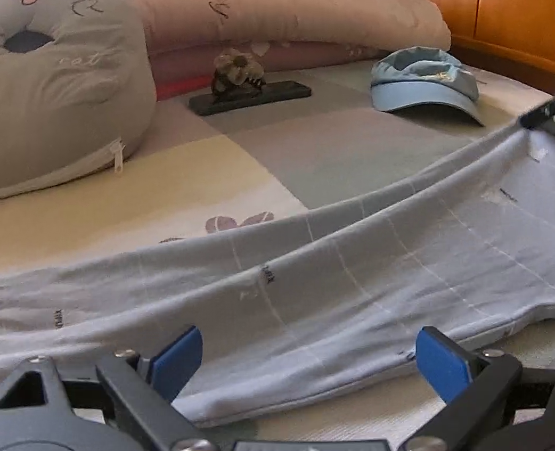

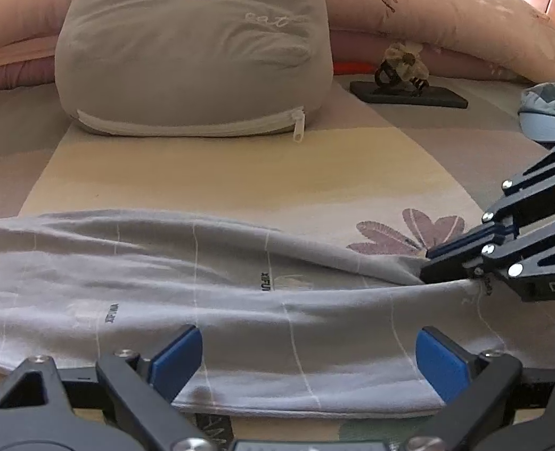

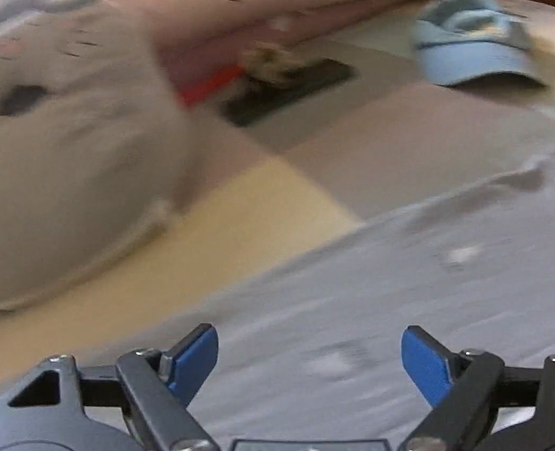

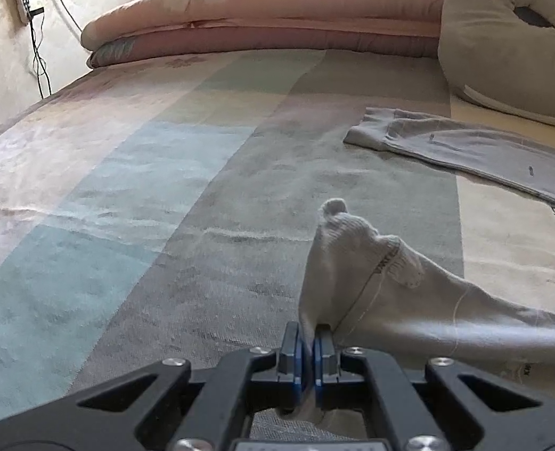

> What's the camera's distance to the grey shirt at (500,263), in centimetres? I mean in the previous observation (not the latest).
Around 22.0 centimeters.
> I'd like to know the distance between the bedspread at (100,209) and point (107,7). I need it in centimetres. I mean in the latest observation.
Around 172.1 centimeters.
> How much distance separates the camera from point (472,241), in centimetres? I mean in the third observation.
Around 23.9 centimeters.
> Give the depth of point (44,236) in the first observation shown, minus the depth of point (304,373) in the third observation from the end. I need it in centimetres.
9.8 centimeters.
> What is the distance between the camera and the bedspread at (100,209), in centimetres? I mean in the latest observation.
Around 38.0 centimeters.
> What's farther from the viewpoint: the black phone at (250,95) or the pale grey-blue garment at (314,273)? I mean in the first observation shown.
The black phone.
